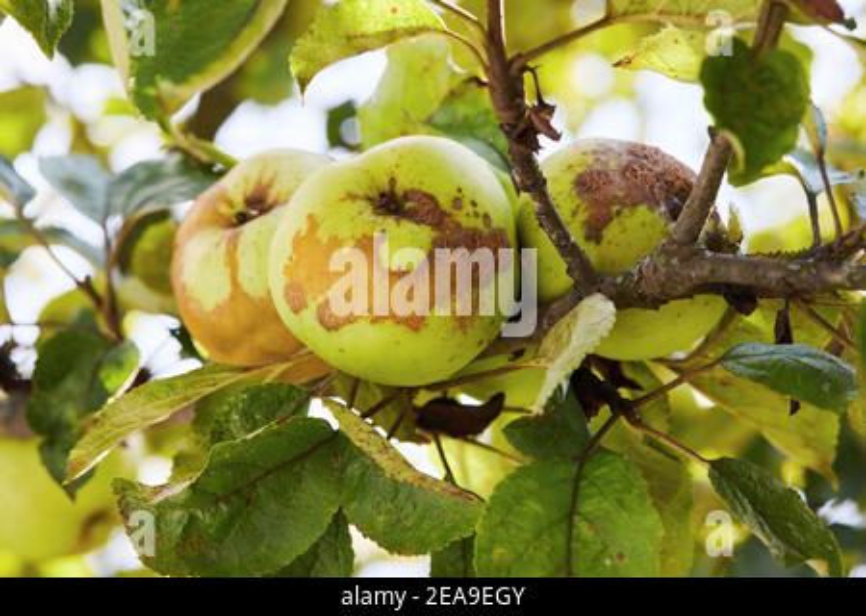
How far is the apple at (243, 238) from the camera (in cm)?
66.4
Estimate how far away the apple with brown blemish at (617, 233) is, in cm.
62.4
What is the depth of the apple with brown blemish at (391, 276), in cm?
60.5
